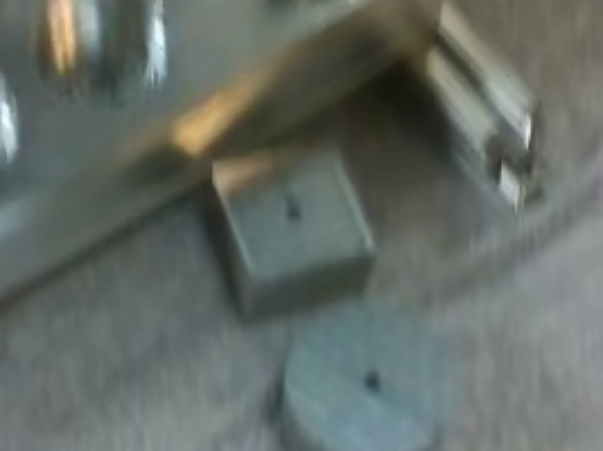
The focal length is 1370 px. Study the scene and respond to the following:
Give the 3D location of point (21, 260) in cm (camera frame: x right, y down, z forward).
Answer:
(-7.9, 1.0, 39.2)

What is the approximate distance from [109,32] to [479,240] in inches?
5.27

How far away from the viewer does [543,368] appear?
1.390 ft

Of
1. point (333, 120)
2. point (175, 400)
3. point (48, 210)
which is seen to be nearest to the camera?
point (48, 210)

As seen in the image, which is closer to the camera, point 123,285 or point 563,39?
point 123,285

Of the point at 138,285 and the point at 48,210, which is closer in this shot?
the point at 48,210

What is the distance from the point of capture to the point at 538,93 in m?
0.473

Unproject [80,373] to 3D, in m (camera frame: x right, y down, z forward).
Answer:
(-0.066, 0.044, 0.411)

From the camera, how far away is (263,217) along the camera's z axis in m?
0.409

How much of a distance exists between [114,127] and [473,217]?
12.6 cm

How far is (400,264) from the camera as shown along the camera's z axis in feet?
1.434

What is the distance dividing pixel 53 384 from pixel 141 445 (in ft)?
0.107

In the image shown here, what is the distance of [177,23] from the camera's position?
40.3 centimetres

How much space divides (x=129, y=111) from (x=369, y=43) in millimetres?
84

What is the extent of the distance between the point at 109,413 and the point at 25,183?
2.97 inches

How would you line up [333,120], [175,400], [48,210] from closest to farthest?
[48,210] < [175,400] < [333,120]

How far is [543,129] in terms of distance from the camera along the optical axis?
0.465 meters

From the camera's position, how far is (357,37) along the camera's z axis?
16.65 inches

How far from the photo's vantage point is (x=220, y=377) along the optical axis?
0.414 meters

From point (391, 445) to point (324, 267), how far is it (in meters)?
0.058

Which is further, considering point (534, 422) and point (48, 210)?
point (534, 422)

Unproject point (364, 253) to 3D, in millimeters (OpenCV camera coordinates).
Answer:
(19, 8, 406)

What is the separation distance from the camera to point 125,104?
1.279ft
